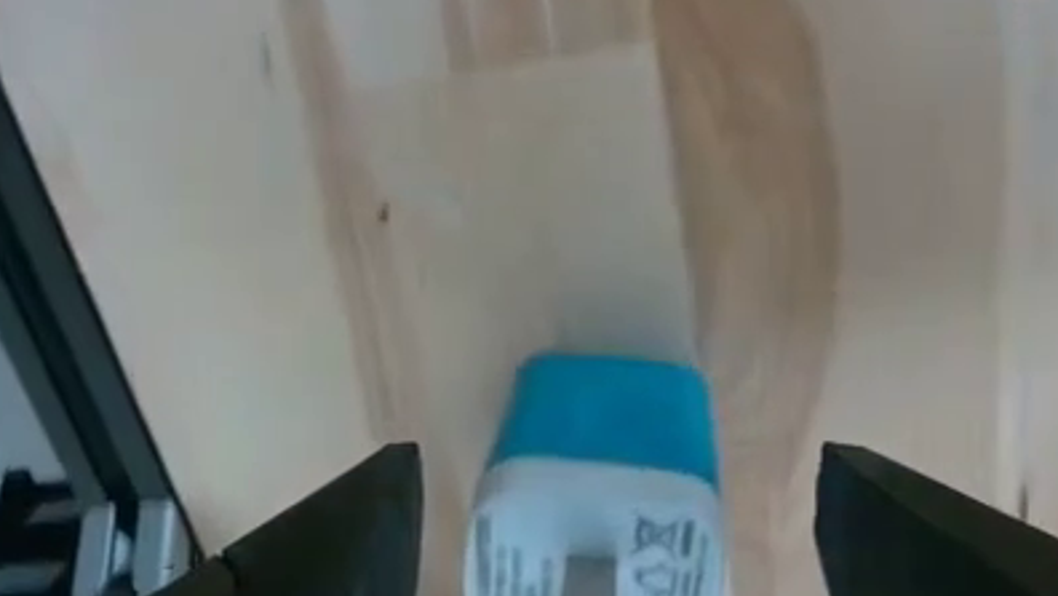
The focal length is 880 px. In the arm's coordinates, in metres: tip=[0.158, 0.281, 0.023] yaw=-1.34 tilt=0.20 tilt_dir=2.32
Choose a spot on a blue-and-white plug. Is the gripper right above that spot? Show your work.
Blue-and-white plug: pixel (597, 543)
Spot straight below the gripper: (638, 489)
Error right in the image ≈ -0.004 m
Error up in the image ≈ -0.003 m
Image right, in the arm's axes = (cos(yaw), sin(yaw)) = (cos(-1.34), sin(-1.34)) = (0.229, -0.973)
Image up, in the arm's axes = (-sin(yaw), cos(yaw)) = (0.973, 0.229)
Move = error right * image right + error up * image up = -0.004 * (0.229, -0.973) + (-0.003) * (0.973, 0.229) = (-0.004, 0.003) m
Target = tip + move = (0.158, 0.281) + (-0.004, 0.003) = (0.154, 0.284) m
Length of the move = sqrt((-0.004)^2 + 0.003^2) = 0.005 m
Lined up (within 0.02 m)? 0.005 < 0.02, so yes
